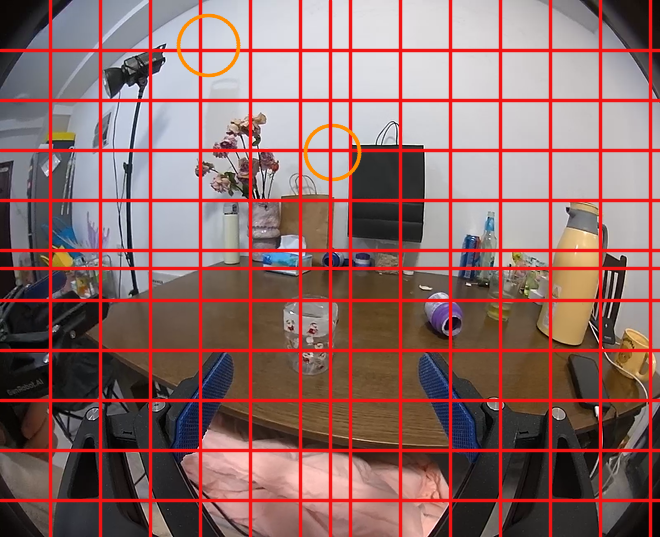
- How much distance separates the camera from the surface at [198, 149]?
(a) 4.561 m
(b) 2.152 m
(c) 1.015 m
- c
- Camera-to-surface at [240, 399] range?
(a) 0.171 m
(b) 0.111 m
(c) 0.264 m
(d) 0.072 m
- c
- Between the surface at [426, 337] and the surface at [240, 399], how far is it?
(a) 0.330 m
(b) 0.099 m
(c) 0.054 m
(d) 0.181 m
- a
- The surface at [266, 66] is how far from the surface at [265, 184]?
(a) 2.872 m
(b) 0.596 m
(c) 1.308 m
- b
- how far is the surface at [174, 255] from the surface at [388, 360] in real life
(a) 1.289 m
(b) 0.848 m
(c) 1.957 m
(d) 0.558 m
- a
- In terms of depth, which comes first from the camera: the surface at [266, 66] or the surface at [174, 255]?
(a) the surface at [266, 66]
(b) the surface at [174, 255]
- a
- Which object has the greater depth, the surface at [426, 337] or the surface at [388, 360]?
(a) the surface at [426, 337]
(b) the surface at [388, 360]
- a
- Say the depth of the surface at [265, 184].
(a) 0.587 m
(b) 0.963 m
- b
